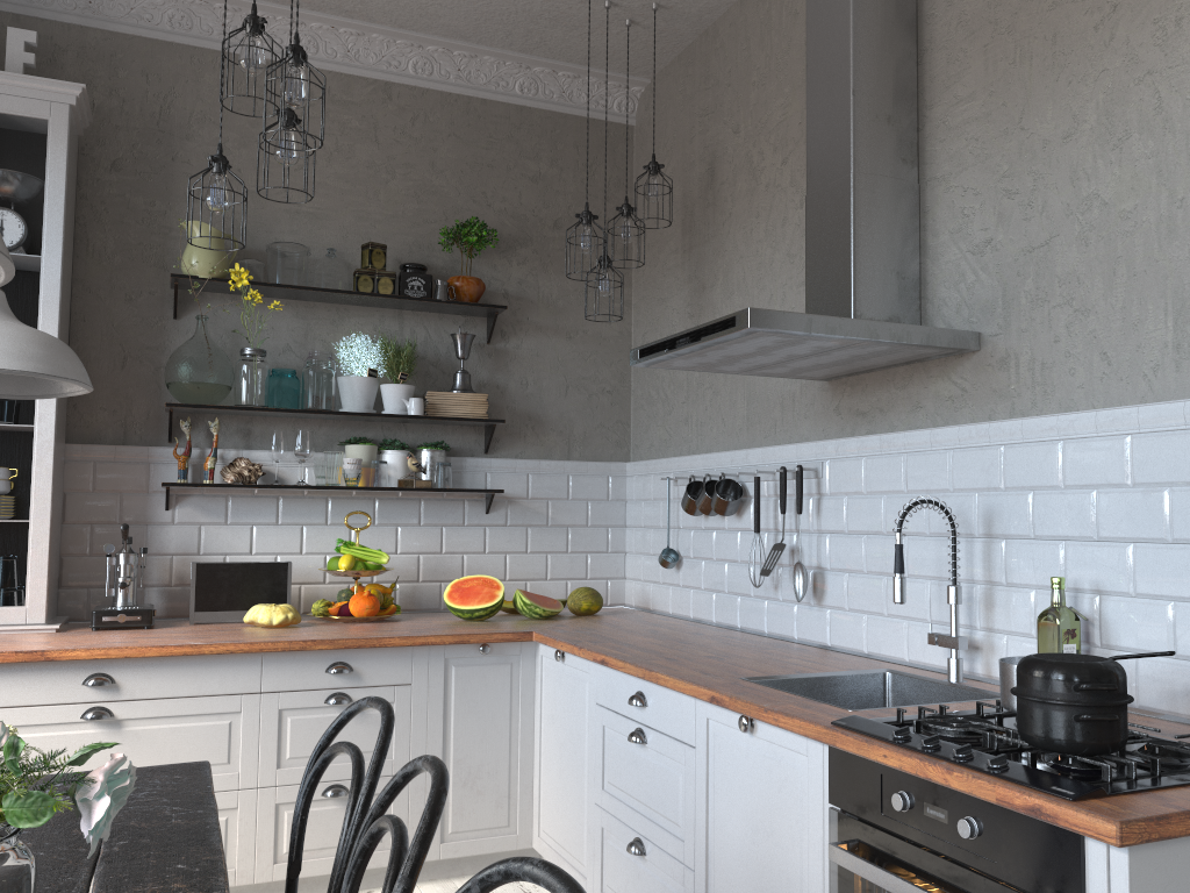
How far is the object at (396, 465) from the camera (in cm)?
432.7
